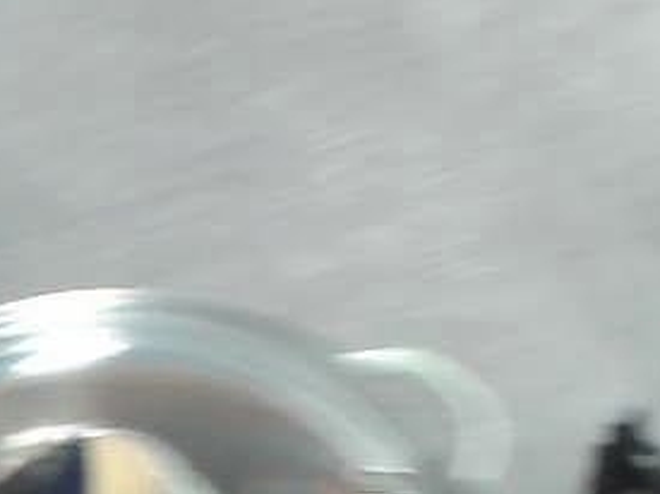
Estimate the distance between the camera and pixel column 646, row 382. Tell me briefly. The depth at pixel column 646, row 382 is 57.3 cm.
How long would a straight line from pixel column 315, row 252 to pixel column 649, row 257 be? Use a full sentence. Pixel column 315, row 252 and pixel column 649, row 257 are 19.9 cm apart.
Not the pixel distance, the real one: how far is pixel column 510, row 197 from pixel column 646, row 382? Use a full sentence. From pixel column 510, row 197 to pixel column 646, row 382 it is 15.1 cm.
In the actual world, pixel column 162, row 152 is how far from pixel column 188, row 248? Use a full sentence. Taking depth into account, pixel column 162, row 152 and pixel column 188, row 248 are 8.4 cm apart.
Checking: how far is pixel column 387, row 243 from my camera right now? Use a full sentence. Measured from the camera, pixel column 387, row 243 is 62.4 cm away.
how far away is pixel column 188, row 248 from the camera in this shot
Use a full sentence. Pixel column 188, row 248 appears at a camera distance of 60.3 cm.
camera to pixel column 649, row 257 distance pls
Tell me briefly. The depth of pixel column 649, row 257 is 64.2 cm.
